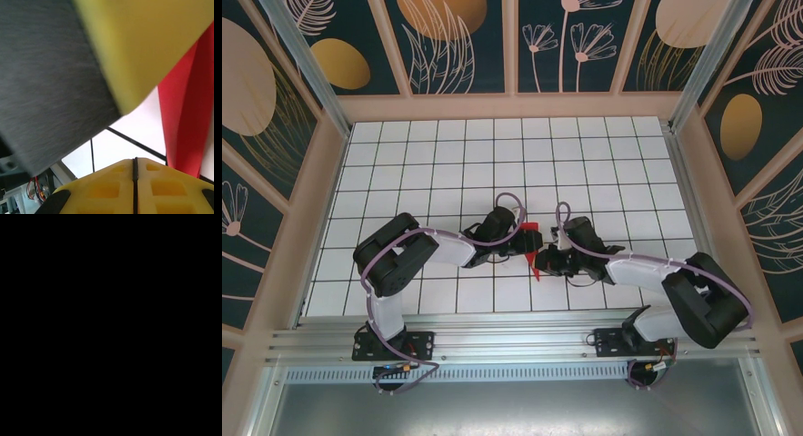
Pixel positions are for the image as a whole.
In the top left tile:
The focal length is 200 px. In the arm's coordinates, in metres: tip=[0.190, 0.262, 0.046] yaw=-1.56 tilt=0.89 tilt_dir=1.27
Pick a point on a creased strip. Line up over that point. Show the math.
Creased strip: pixel (196, 99)
Spot straight below the gripper: (180, 146)
Gap right in the image ≈ 0.009 m
Gap up in the image ≈ 0.030 m
Image right, in the arm's axes = (cos(yaw), sin(yaw)) = (cos(-1.56), sin(-1.56)) = (0.011, -1.000)
Image up, in the arm's axes = (-sin(yaw), cos(yaw)) = (1.000, 0.011)
Move = gap right × image right + gap up × image up = 0.009 × (0.011, -1.000) + 0.030 × (1.000, 0.011) = (0.030, -0.009) m
Goal = tip + move = (0.190, 0.262) + (0.030, -0.009) = (0.220, 0.253) m
Length of the move = √(0.030² + (-0.009)²) = 0.031 m
Lined up already (within 0.02 m)? 0.031 ≥ 0.02, so no
